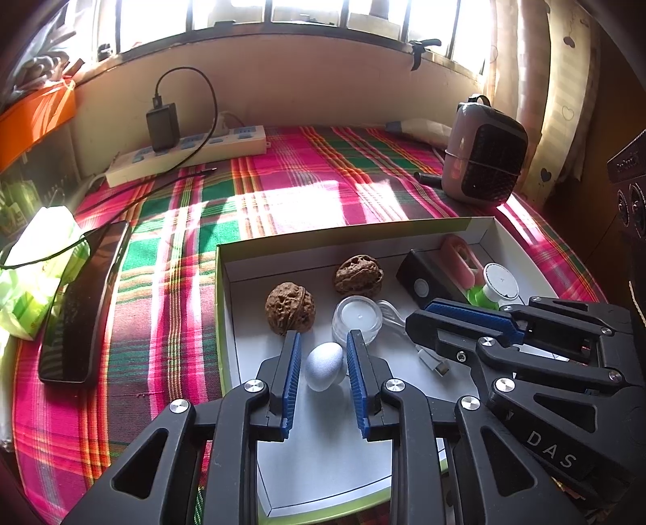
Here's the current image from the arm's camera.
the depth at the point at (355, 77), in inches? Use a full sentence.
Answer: The point at (355, 77) appears at a camera distance of 15 in.
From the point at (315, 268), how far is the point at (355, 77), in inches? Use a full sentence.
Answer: The direct distance between the point at (315, 268) and the point at (355, 77) works out to 17 in.
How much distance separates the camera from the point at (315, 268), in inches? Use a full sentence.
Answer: Seen from the camera, the point at (315, 268) lies at a depth of 7 in.
